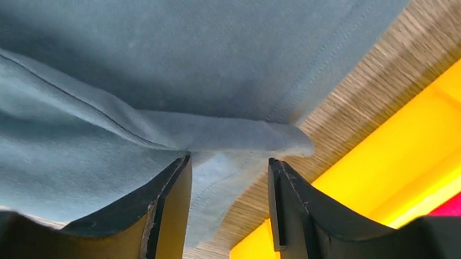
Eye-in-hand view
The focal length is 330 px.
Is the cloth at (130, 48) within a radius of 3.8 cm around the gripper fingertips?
No.
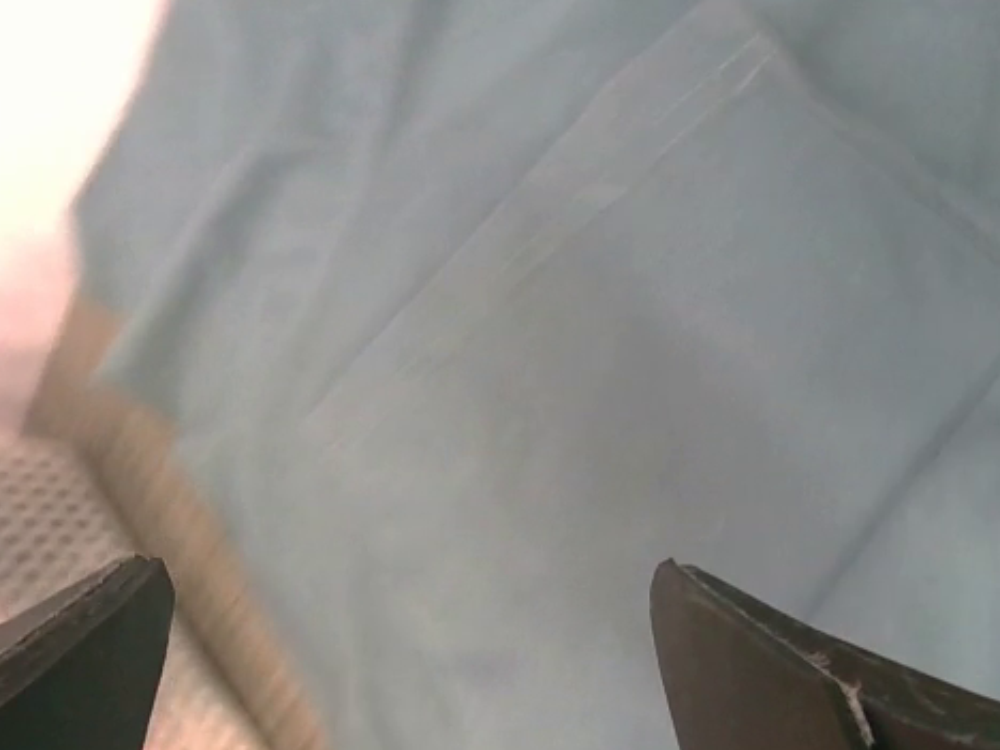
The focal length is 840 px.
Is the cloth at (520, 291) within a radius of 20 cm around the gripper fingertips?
Yes.
